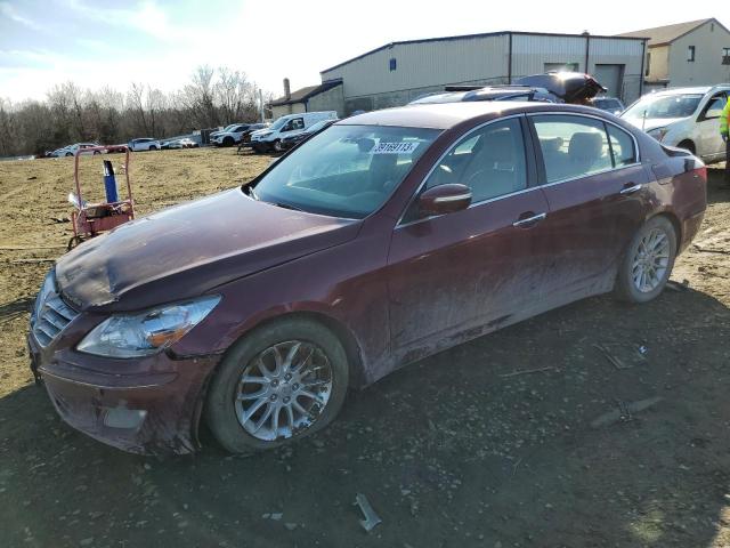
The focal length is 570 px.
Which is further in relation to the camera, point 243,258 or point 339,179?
point 339,179

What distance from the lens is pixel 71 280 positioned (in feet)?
9.91

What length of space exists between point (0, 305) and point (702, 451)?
560 cm

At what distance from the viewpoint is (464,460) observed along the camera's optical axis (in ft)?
9.29

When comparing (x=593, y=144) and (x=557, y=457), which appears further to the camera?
(x=593, y=144)

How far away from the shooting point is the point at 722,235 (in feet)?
22.2

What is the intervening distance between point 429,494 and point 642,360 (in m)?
2.04

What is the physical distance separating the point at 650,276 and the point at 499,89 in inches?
200

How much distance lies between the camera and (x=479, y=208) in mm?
3406

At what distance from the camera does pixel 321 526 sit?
242cm

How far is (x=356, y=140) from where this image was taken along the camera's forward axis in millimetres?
3902

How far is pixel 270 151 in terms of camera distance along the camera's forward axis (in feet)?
88.0

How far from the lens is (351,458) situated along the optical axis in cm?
287

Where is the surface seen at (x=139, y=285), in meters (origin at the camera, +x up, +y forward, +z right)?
(-0.06, 2.65, -1.05)

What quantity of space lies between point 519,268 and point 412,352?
920mm

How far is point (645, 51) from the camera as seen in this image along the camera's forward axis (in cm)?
4247

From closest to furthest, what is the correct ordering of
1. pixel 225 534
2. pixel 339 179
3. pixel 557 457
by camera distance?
pixel 225 534 < pixel 557 457 < pixel 339 179

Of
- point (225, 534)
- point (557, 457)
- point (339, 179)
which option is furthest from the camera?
point (339, 179)

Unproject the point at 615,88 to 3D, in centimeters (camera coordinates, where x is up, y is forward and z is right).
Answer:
(1384, 4247, 1869)

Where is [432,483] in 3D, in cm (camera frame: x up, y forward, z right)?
(-98, 267, 32)

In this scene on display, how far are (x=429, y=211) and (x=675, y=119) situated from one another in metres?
9.40

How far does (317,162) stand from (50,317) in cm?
194

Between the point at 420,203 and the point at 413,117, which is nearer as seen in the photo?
the point at 420,203
